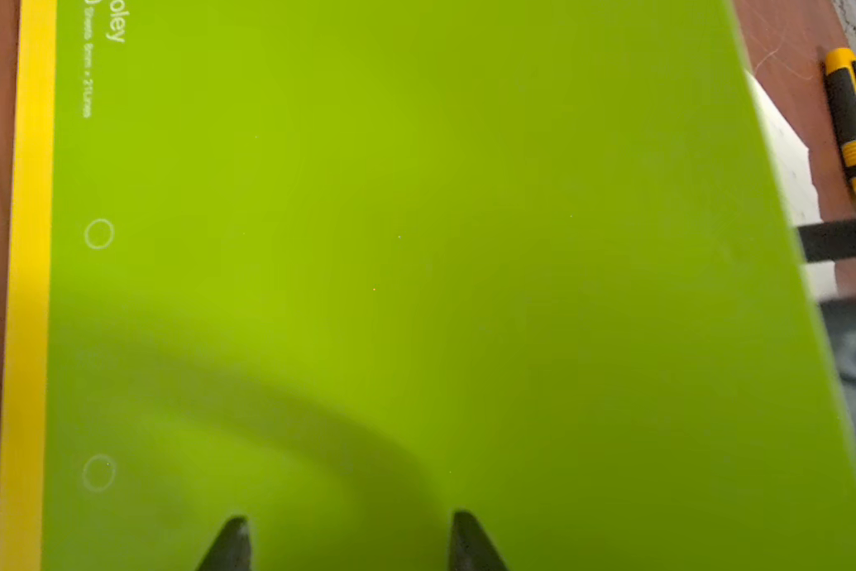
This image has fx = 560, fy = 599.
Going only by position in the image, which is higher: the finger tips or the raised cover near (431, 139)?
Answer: The raised cover near (431, 139).
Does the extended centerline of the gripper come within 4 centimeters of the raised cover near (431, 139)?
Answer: No.
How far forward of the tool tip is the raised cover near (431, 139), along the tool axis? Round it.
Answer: 4 centimeters.
